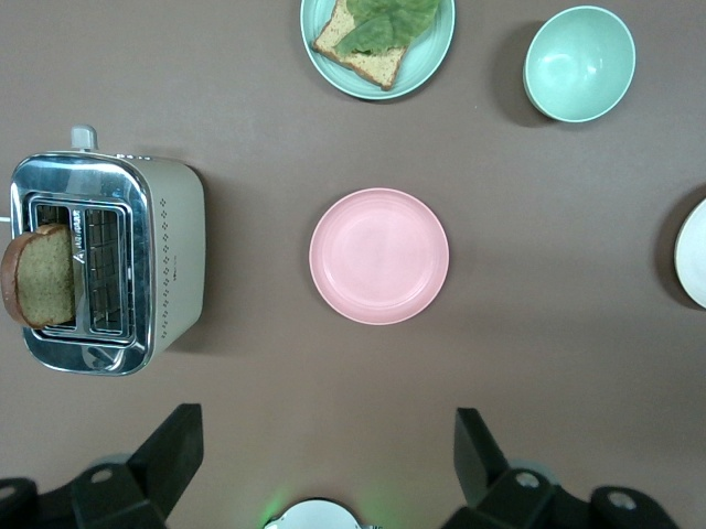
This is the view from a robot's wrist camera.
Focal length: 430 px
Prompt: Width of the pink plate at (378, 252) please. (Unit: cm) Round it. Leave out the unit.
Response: 20

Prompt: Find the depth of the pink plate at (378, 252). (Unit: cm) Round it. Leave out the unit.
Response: 63

